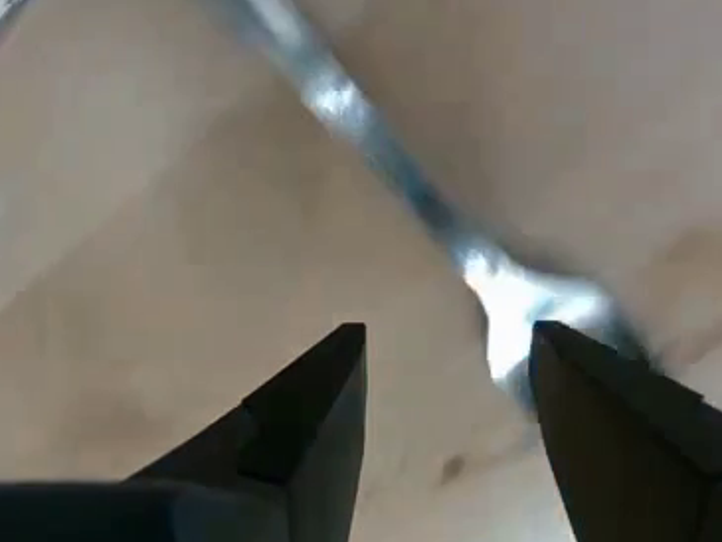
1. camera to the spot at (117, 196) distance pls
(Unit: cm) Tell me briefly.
Depth: 12 centimetres.
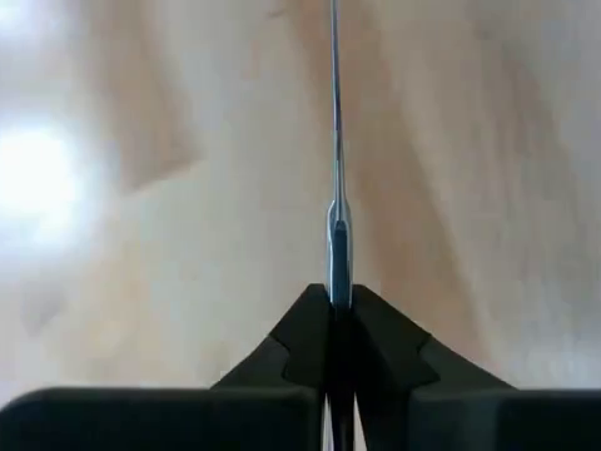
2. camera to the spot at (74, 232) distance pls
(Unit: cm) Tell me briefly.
Depth: 20 centimetres.
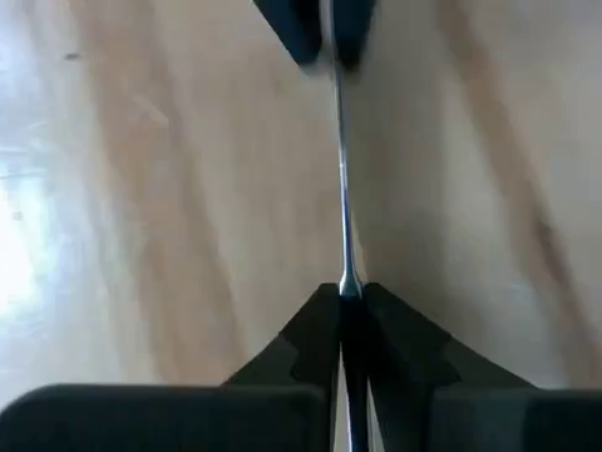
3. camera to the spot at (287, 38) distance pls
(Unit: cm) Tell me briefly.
Depth: 10 centimetres.
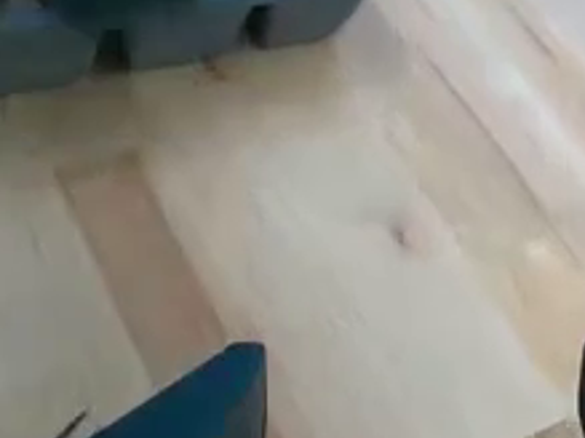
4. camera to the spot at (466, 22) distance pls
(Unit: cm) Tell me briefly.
Depth: 41 centimetres.
